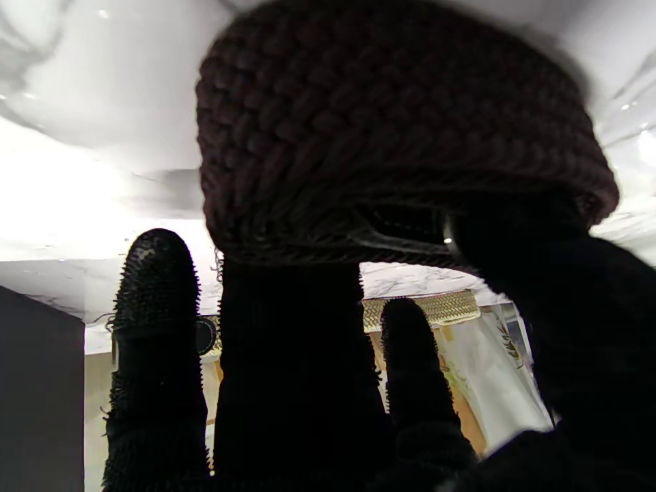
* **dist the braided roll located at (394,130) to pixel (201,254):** 13.1 cm
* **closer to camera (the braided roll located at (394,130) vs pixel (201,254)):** the braided roll located at (394,130)
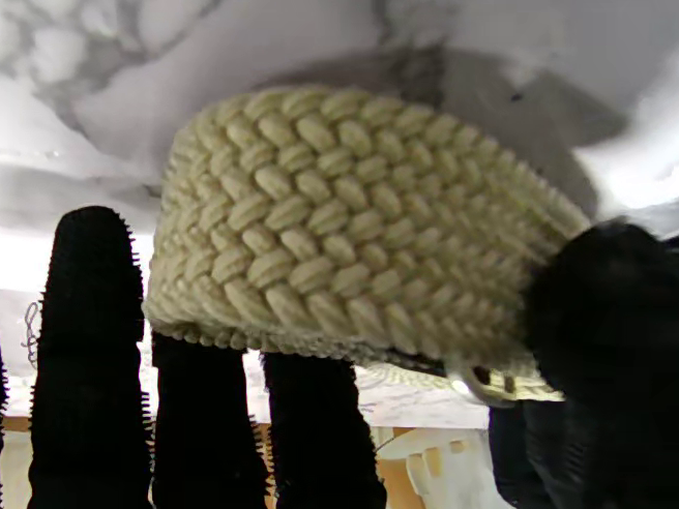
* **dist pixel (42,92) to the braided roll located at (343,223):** 5.2 cm
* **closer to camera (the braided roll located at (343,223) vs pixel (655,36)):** the braided roll located at (343,223)
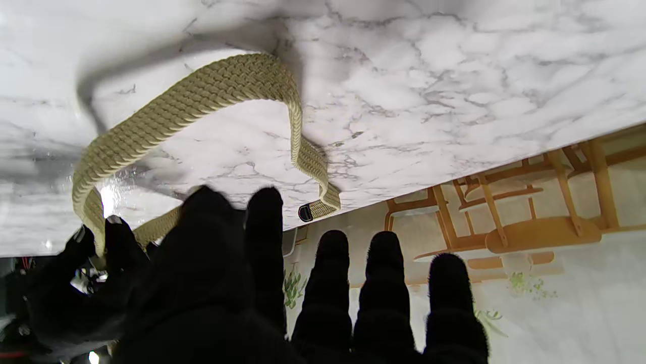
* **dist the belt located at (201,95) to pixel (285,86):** 4.8 cm
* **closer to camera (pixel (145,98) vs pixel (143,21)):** pixel (143,21)
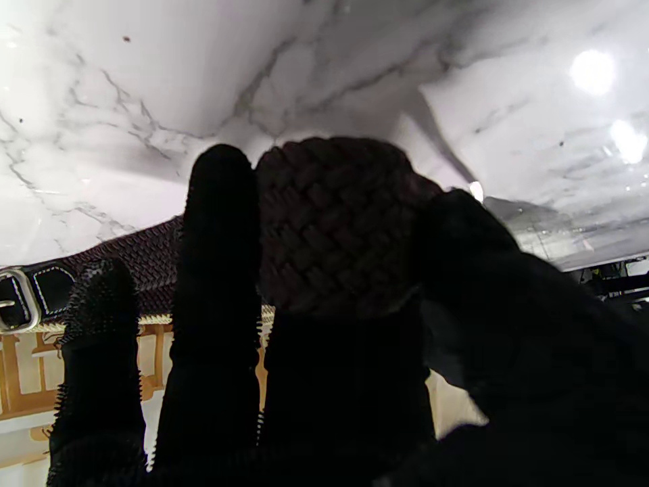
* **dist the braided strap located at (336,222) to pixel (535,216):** 27.8 cm
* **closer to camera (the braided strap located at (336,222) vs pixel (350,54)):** the braided strap located at (336,222)
